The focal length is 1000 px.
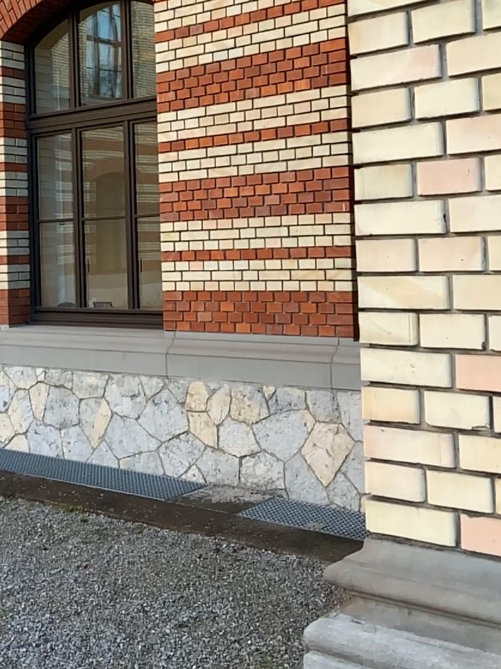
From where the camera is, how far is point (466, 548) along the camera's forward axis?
1.84 metres

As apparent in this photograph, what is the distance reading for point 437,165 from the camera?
1.79 meters

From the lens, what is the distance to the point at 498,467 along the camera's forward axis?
1.78 meters

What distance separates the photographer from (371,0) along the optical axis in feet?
6.03

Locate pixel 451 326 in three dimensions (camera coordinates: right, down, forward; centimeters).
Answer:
(36, -2, 181)

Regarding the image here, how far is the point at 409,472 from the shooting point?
6.21 feet

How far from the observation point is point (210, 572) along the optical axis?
4.94 meters

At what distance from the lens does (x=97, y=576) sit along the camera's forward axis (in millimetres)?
4866

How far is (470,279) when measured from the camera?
1783 mm

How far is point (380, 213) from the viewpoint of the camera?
188cm
